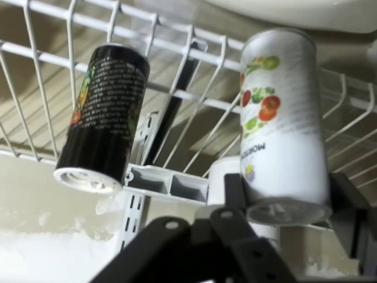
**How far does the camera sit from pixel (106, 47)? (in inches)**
9.8 inches.

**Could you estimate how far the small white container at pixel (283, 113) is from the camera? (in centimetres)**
16.0 centimetres.

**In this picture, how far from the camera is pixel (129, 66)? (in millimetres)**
246 millimetres.

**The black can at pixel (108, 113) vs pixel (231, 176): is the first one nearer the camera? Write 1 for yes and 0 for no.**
0

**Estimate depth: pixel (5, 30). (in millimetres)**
583 millimetres.

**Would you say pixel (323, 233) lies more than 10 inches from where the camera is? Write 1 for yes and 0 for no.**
1

